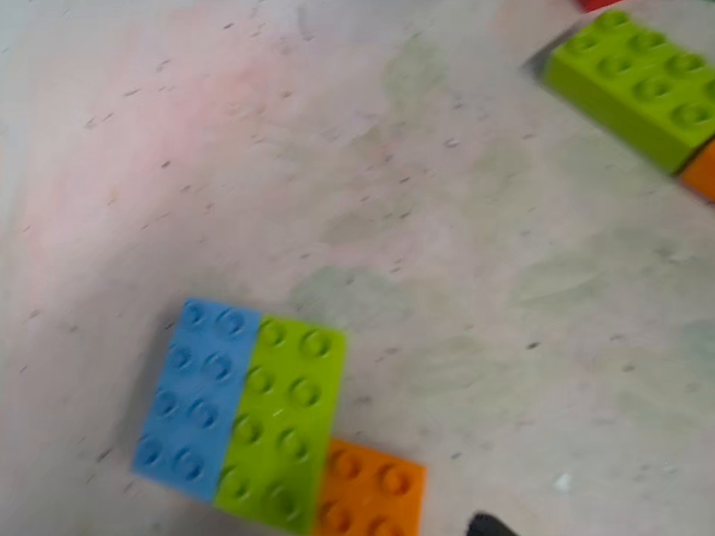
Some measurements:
What's the depth of the counter at (x=525, y=382) in this frame?
(A) 35 mm
(B) 206 mm
(C) 114 mm
(D) 63 mm
B

Is the camera more than 100 mm away from the surface at (x=683, y=75)?
(A) No
(B) Yes
B

What's the range from the camera to the surface at (x=604, y=207)?
(A) 230 mm
(B) 49 mm
(C) 106 mm
A

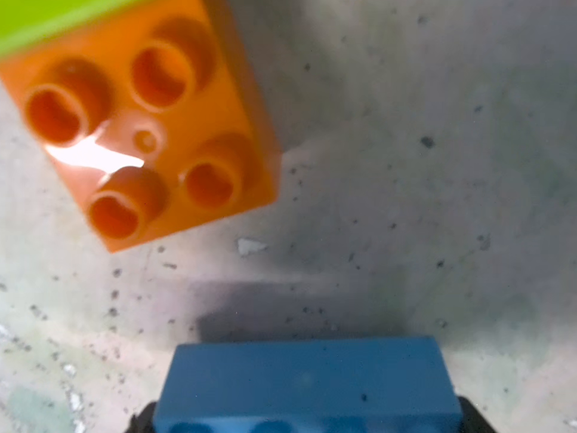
What's the depth of the light blue brick at (x=308, y=374) in this frame?
(A) 48 mm
(B) 92 mm
B

Is the camera more than 250 mm away from the surface at (x=493, y=325)?
(A) Yes
(B) No
B

What's the range from the camera to the surface at (x=165, y=307)?
(A) 166 mm
(B) 102 mm
(C) 268 mm
B

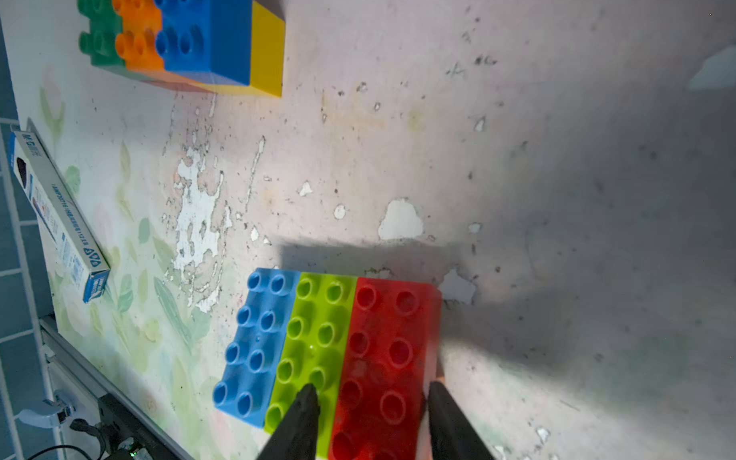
What's the depth of the lime brick at (x=311, y=336) in this frame?
(A) 104 mm
(B) 53 mm
(C) 74 mm
A

Is the camera more than 90 mm away from the surface at (x=471, y=372)?
(A) No
(B) Yes
B

What's the range from the camera to the surface at (x=598, y=256)?
(A) 44 mm
(B) 90 mm
B

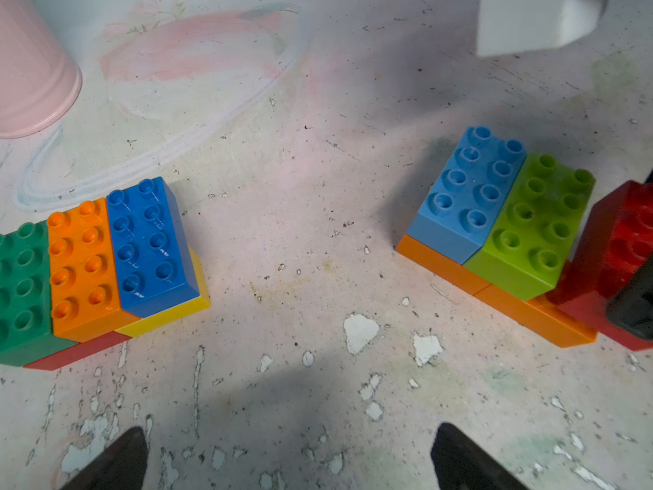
What's the depth of the surface at (x=350, y=439) in this frame?
(A) 362 mm
(B) 140 mm
(C) 581 mm
(D) 225 mm
B

Is the camera more than 80 mm away from the red brick at (x=632, y=228)?
(A) No
(B) Yes
B

What's the range from the camera to the surface at (x=398, y=139)?
(A) 216 mm
(B) 360 mm
A

